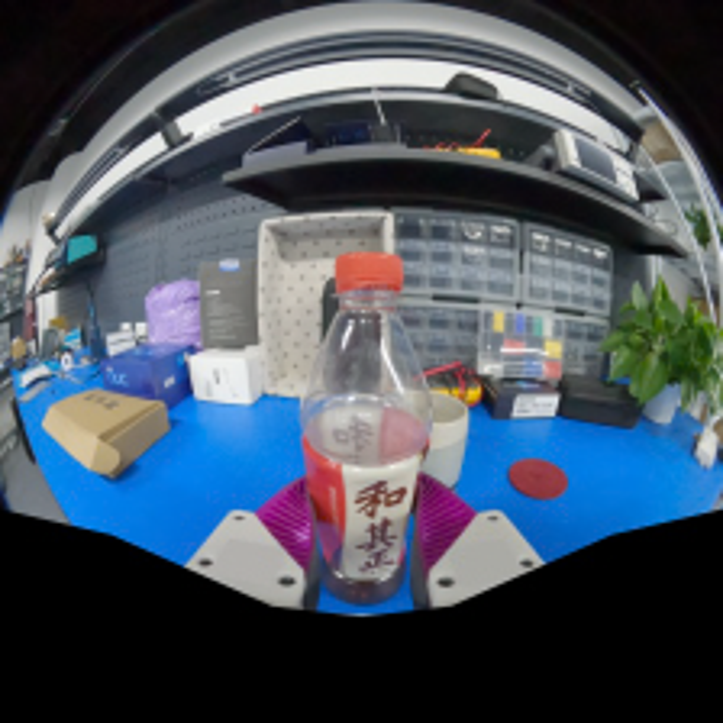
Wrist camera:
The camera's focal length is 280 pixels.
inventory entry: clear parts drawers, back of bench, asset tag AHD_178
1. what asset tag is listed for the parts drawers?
AHD_178
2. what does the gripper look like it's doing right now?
it seems to be gripping a plastic bottle over the table.
3. How far into the scene is the spot @ 172,314, counting from the camera, in cm? Return JSON.
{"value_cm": 55.8}
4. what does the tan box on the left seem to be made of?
cardboard
5. please estimate depth for the spot at 530,488
Answer in cm. Return JSON.
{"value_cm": 26.5}
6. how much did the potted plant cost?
can't tell from the photo
7. At what distance from the camera does the blue table @ 195,469 appear, in cm? Return JSON.
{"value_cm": 29.6}
